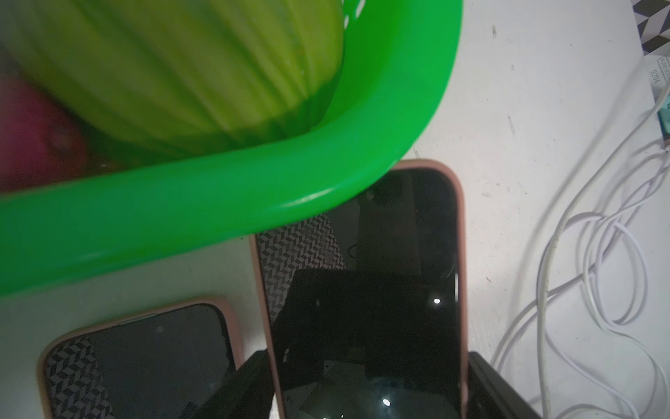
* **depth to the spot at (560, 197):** 21 cm
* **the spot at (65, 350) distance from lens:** 10 cm
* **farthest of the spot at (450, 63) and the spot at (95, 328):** the spot at (95, 328)
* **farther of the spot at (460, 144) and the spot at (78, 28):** the spot at (460, 144)
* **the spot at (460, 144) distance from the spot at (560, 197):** 11 cm
